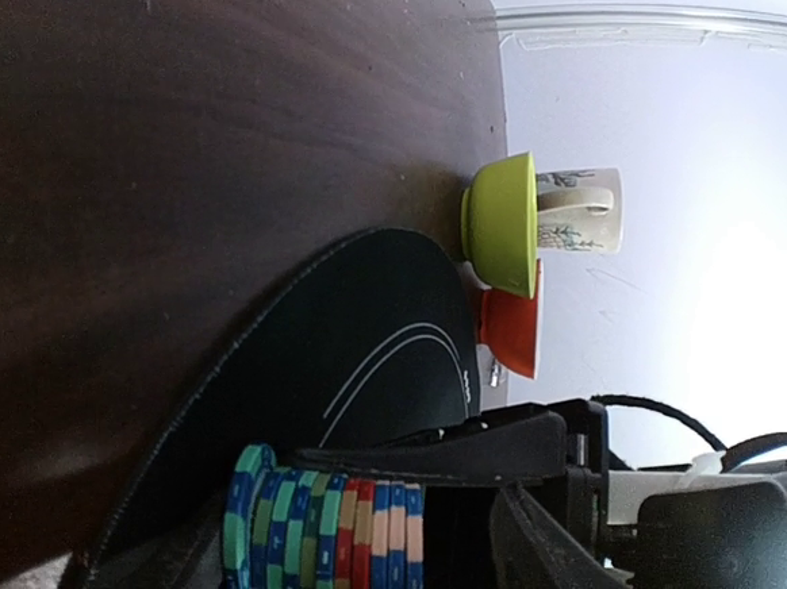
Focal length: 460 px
Q1. How far do the arm's fingertips sit from the yellow-green bowl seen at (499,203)?
A. 241mm B. 341mm C. 482mm D. 171mm
A1. A.

Q2. What about the mug seen at (578,200), within 900mm of the jaw tips?
A. No B. Yes
A2. B.

